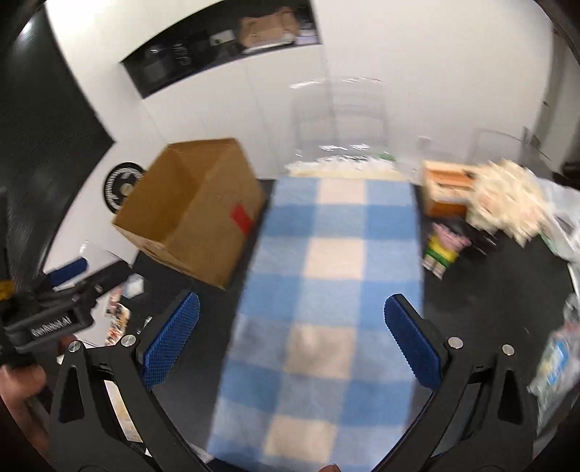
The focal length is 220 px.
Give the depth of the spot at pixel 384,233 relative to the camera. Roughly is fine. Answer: 48 cm or so.
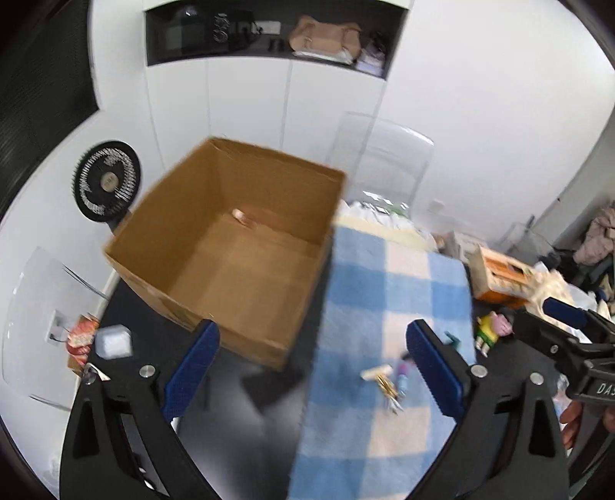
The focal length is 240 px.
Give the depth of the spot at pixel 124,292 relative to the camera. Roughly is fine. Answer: 39 cm or so.
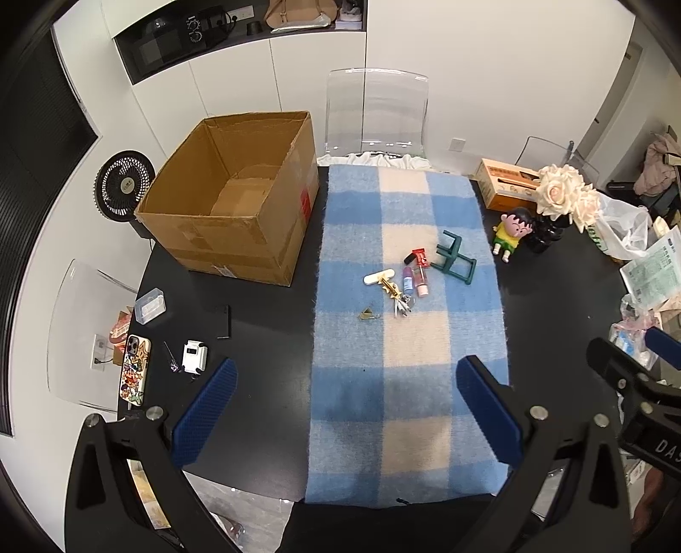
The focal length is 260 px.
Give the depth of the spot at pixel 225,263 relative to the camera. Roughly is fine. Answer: 44 cm or so.
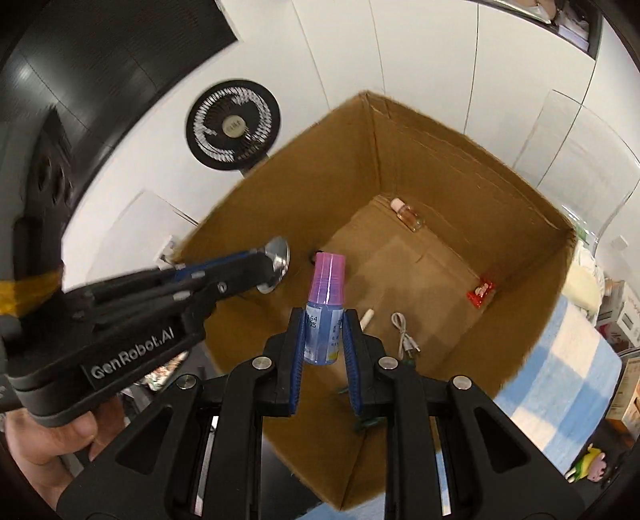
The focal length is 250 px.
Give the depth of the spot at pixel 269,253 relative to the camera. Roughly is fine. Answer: 15 cm or so.
